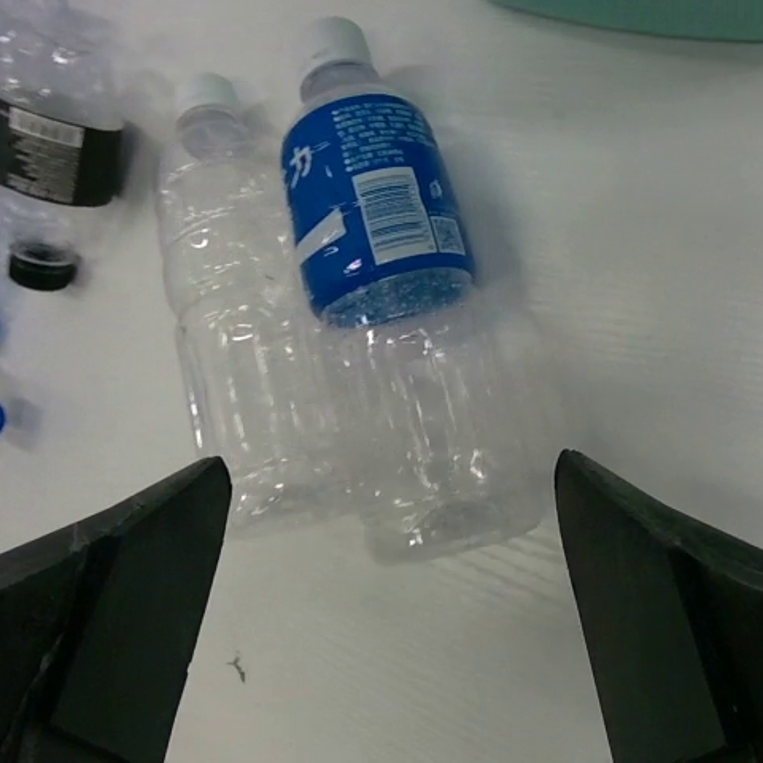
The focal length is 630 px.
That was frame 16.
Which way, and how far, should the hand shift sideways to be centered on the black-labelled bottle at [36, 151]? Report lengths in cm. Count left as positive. +17.7
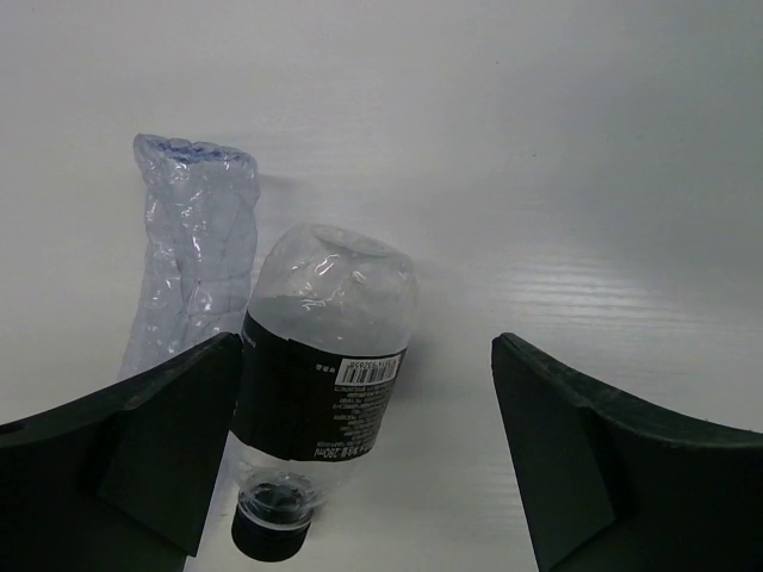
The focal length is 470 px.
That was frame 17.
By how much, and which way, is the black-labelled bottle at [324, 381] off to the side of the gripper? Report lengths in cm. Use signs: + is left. +1.4
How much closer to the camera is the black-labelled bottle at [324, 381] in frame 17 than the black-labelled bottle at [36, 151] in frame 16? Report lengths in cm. 15.0
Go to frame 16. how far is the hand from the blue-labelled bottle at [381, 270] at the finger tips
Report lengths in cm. 8.3
